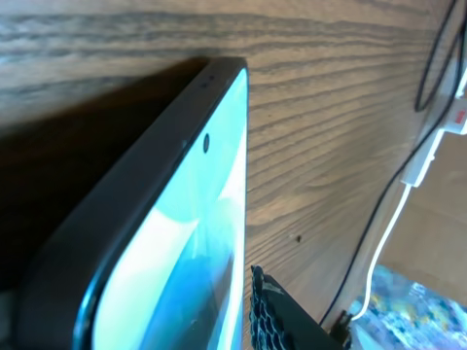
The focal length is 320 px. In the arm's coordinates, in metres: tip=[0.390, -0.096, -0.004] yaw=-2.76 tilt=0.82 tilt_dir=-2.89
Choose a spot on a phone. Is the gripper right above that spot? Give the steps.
Phone: at (133, 283)
Going straight down, the gripper lands at: (175, 264)
Gap right in the picture ~ -0.030 m
Gap up in the picture ~ 0.039 m, ignoring height (the point only appears below the landing spot because of the viewpoint)
Picture right, in the arm's axes = (cos(yaw), sin(yaw)) = (cos(-2.76), sin(-2.76)) = (-0.928, -0.372)
Picture up, in the arm's axes = (-sin(yaw), cos(yaw)) = (0.372, -0.928)
Move = gap right * picture right + gap up * picture up = -0.030 * (-0.928, -0.372) + 0.039 * (0.372, -0.928) = (0.042, -0.025) m
New position = tip + move = (0.390, -0.096) + (0.042, -0.025) = (0.432, -0.121) m
Distance to move = sqrt(0.042**2 + (-0.025)**2) = 0.049 m
Lined up (within 0.02 m)? 0.049 >= 0.02, so no
